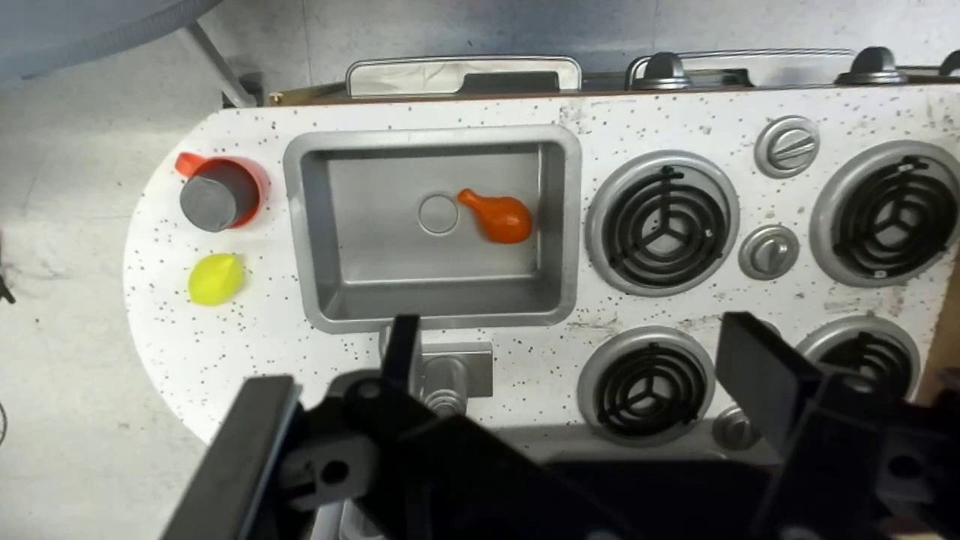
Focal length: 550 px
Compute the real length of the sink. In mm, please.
My estimate is 255 mm.

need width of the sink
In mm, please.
roughly 174 mm

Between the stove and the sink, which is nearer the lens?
The stove is the nearer one.

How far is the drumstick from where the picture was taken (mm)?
It's about 512 mm away.

